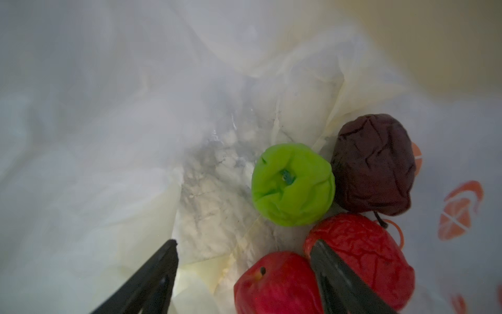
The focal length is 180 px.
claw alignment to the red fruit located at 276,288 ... 0.022m right / 0.050m down
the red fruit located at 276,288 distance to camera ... 0.126m
